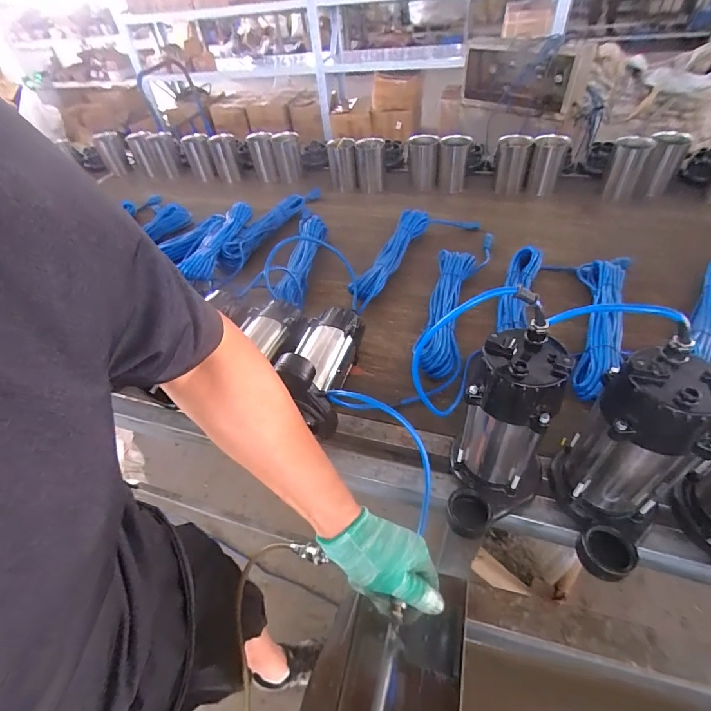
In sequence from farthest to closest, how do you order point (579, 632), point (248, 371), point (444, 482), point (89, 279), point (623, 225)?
point (623, 225)
point (444, 482)
point (579, 632)
point (248, 371)
point (89, 279)

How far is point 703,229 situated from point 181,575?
3.998 ft

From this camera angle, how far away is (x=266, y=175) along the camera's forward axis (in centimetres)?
131.1

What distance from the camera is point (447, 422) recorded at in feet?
2.048

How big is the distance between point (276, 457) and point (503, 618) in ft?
1.052

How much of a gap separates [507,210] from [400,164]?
44.4 centimetres

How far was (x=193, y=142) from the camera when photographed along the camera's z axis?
1.344 metres

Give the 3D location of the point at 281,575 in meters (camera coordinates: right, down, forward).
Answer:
(-0.233, 0.696, 1.218)

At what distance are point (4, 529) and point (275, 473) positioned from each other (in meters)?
0.227

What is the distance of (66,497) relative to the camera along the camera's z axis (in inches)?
8.46

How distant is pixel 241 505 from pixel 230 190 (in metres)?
1.151

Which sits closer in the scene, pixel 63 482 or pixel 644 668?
pixel 63 482

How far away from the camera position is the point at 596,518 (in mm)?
473

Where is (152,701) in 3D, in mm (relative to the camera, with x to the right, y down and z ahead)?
(-173, 295, 327)

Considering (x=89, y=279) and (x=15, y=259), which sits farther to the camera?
(x=89, y=279)

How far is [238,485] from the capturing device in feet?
4.720

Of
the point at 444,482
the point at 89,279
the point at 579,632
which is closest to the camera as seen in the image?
the point at 89,279

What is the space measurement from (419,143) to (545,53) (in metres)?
1.027

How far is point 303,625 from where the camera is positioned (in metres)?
1.097

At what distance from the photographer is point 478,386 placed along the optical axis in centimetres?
42.1

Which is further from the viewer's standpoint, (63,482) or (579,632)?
(579,632)

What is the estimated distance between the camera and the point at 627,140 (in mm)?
946

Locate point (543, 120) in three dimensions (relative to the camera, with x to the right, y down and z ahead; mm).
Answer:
(918, -1151, 1881)
